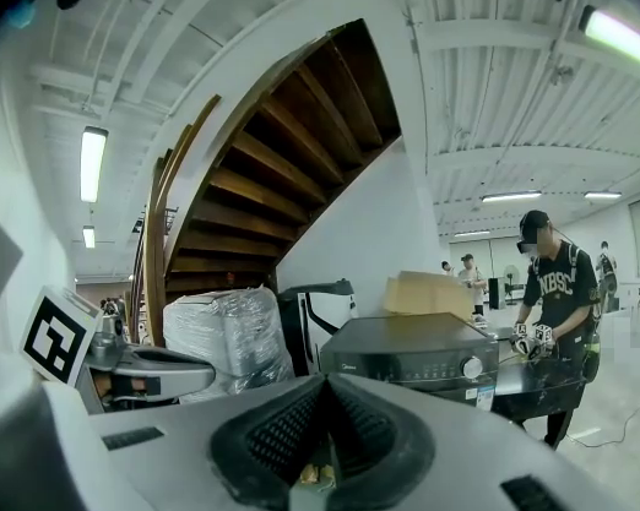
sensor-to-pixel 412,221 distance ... 1.62 m.
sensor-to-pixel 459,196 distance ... 3.20 m.
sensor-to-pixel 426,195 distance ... 2.02 m.
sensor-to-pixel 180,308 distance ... 0.82 m.
